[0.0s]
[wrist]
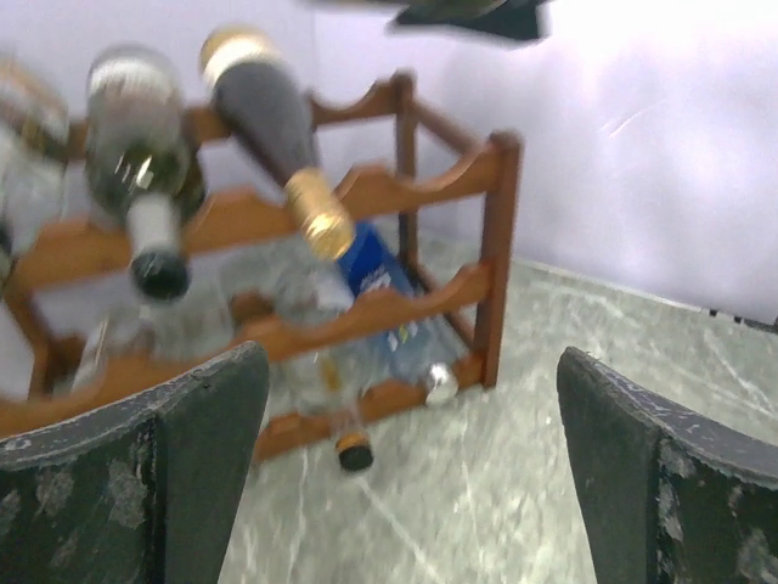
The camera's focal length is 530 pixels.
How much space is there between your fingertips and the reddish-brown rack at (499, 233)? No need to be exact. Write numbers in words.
Thirty-one centimetres.
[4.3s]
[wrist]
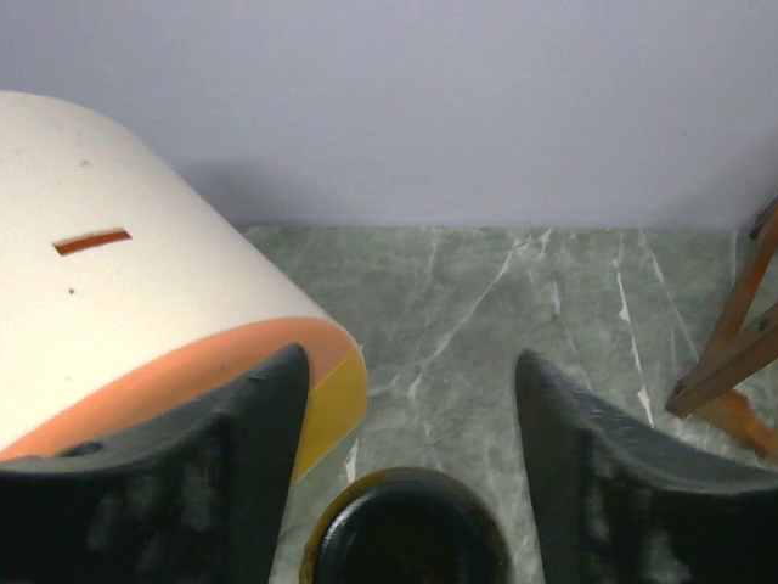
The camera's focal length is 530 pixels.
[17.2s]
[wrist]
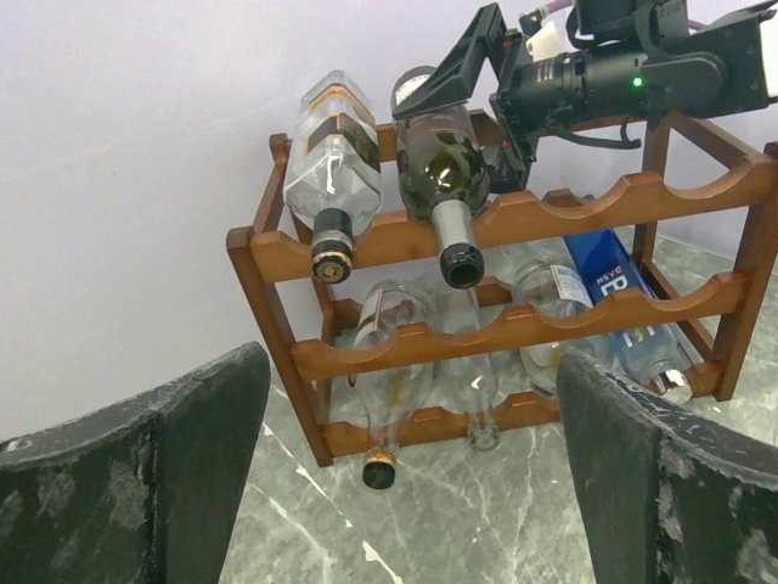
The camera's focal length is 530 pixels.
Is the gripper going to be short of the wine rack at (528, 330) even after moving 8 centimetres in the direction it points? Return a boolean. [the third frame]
True
